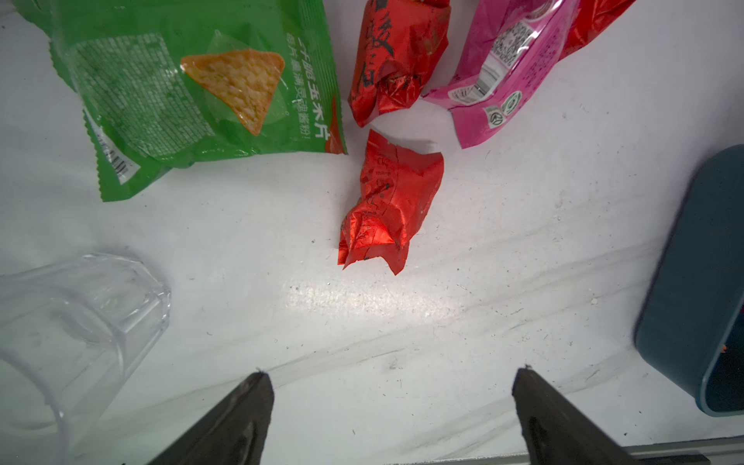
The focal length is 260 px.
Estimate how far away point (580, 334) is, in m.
0.274
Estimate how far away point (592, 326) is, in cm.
27.5
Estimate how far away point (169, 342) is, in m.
0.186
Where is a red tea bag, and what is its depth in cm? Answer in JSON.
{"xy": [401, 175], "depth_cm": 15.9}
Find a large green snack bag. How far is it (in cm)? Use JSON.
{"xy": [262, 104], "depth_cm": 13.5}
